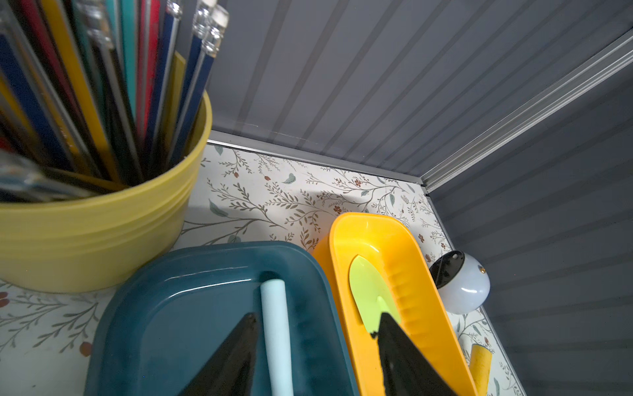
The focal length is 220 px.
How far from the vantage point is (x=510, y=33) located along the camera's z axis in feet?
1.042

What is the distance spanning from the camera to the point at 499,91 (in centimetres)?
41.6

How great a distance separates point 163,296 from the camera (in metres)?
0.187

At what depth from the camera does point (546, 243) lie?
1.461 ft

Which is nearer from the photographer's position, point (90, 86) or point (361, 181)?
point (90, 86)

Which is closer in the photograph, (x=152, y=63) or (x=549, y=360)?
(x=152, y=63)

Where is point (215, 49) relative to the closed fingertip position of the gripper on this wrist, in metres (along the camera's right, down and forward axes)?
(-0.049, -0.118, 0.012)

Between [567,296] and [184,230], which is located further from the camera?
[567,296]

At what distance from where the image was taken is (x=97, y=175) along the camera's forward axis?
0.413 ft

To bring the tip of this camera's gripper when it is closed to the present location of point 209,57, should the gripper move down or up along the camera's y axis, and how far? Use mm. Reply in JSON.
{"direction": "up", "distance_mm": 115}

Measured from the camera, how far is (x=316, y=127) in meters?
0.385

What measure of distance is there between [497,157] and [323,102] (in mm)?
455

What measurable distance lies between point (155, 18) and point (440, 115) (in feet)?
1.522

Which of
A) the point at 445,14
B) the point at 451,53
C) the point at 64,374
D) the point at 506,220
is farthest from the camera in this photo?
the point at 506,220

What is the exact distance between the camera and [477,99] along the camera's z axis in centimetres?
42.0

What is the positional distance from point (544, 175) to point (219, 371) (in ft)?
2.094

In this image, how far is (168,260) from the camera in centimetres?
15.6

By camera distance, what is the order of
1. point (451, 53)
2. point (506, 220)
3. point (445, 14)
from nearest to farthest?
point (445, 14) → point (451, 53) → point (506, 220)

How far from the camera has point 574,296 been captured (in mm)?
411

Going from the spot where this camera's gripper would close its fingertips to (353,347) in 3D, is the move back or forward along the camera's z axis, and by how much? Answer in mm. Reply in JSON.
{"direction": "forward", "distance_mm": 100}

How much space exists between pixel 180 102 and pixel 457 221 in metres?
0.653

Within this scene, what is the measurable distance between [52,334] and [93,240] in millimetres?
132

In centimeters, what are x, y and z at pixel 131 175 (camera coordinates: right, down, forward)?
(-11.2, -1.3, 13.4)

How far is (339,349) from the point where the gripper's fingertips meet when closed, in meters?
0.122

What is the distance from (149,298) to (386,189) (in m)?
0.423

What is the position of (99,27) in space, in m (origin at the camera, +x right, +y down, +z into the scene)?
(-0.072, -0.053, 0.074)

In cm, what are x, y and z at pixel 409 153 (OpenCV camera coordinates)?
(22.2, -9.7, 52.7)
